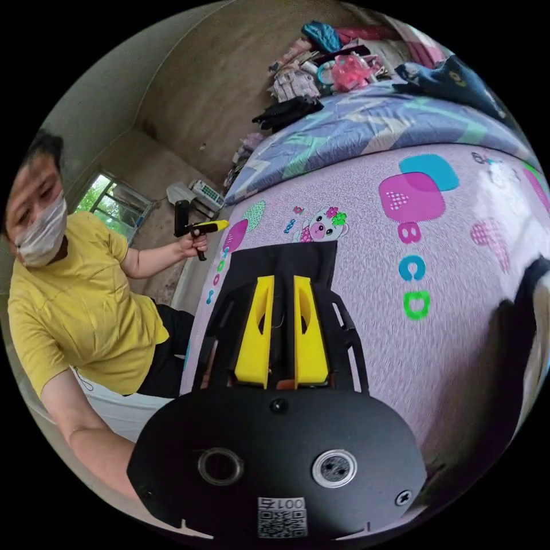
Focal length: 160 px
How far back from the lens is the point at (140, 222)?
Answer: 207.2 centimeters
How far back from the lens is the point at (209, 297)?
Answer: 53.4 centimeters
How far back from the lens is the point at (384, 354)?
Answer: 18.1 centimeters
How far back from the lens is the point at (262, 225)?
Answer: 49.2 centimeters
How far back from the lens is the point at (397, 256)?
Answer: 21.6 centimeters
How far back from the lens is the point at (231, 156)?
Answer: 257.1 centimeters
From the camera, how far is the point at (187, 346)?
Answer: 55.0 centimeters
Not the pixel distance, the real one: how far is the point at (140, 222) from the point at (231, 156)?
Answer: 210.7 centimeters
